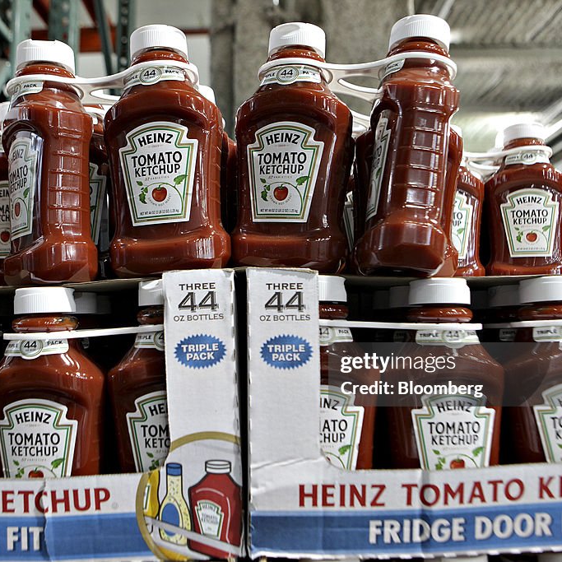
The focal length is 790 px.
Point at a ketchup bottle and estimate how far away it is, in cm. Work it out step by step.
Position in the image: (411, 155)
Endpoints: (401, 272), (424, 16)
Apparent size = √((424 − 401)² + (272 − 16)²) = 257 px
Actual size ≈ 24.5 cm
Distance from the camera = focal length × actual size ÷ apparent size = 790 × 24.5 ÷ 257 = 75.3 cm
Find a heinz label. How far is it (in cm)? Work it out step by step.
Position in the image: (23, 182)
Endpoints: (19, 238), (27, 132)
Apparent size = √((27 − 19)² + (238 − 132)²) = 106 px
Actual size ≈ 10.4 cm
Distance from the camera = focal length × actual size ÷ apparent size = 790 × 10.4 ÷ 106 = 77.5 cm
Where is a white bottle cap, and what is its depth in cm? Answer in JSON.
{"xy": [550, 290], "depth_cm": 75.5}
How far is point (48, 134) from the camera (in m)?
0.770
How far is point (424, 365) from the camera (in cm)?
73.8
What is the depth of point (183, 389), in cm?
69.1
